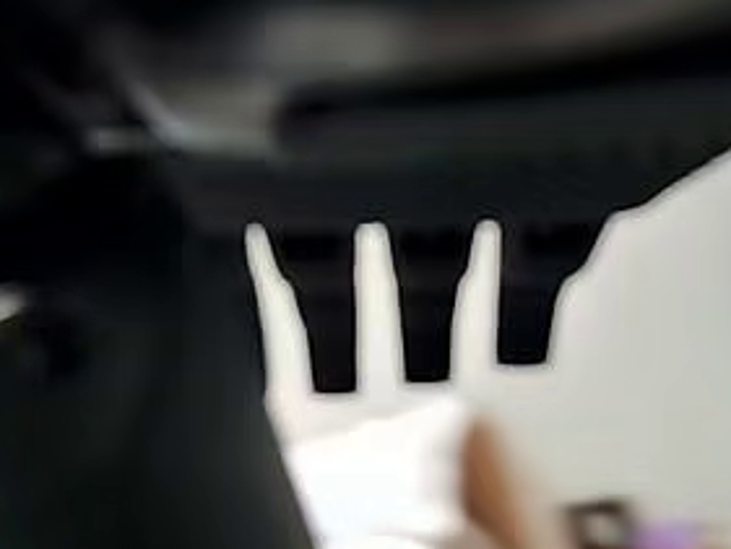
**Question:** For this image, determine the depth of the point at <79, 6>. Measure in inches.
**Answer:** 2.3 inches.

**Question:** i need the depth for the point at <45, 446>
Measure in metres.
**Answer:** 0.067 metres.

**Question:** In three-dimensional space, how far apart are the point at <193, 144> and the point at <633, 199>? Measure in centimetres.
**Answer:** 4.2 centimetres.

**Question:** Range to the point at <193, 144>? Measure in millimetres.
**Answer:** 65 millimetres.

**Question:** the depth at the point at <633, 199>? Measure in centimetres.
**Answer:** 7.7 centimetres.

